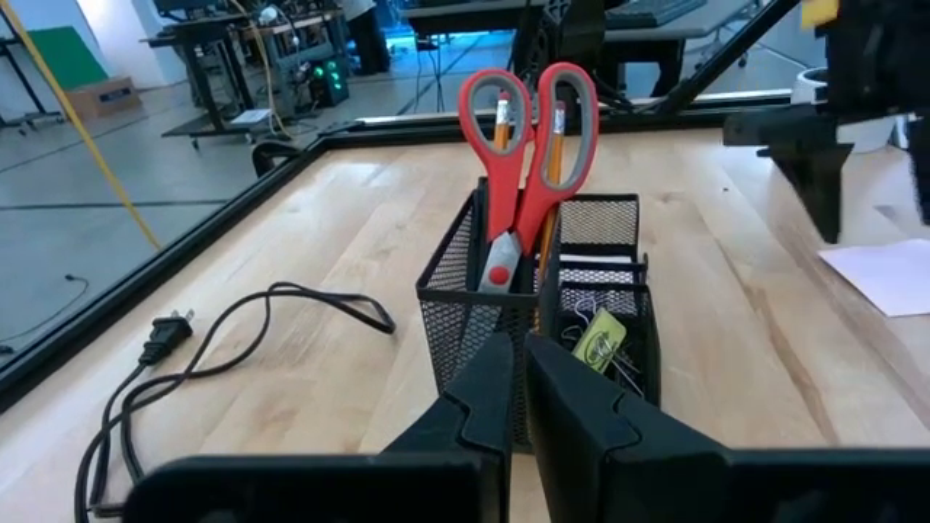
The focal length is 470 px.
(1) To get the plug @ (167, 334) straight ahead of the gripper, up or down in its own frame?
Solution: down
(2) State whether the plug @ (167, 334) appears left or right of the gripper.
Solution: left
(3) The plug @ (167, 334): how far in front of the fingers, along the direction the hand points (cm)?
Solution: 21 cm
